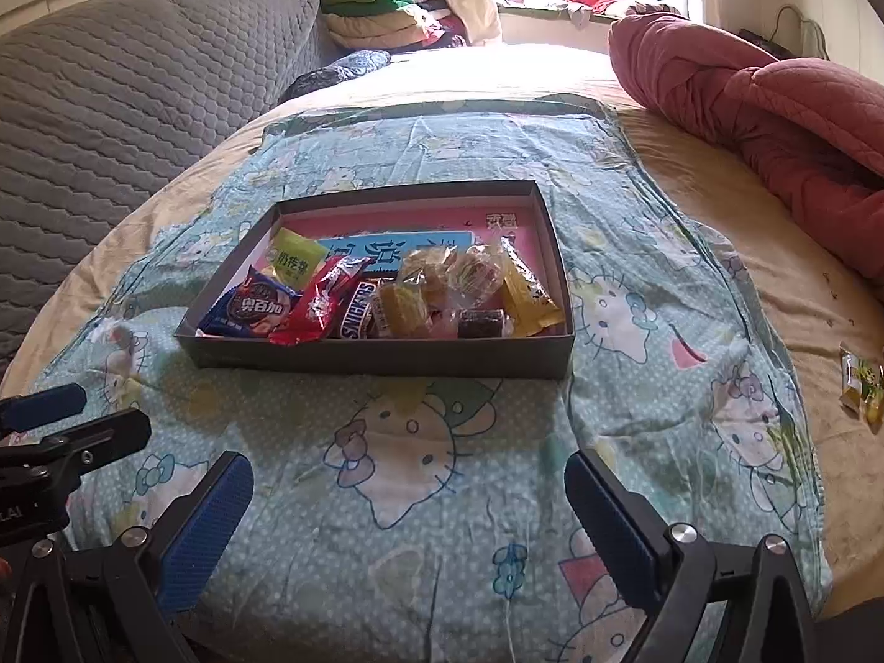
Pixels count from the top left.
Hooking the yellow snack bag seen at [292, 255] and towing it leftward across the picture would take it which way, toward the centre or away from the centre?

away from the centre

Relative to the yellow snack bag seen at [292, 255], is the camera's pointing error a leftward one?

no

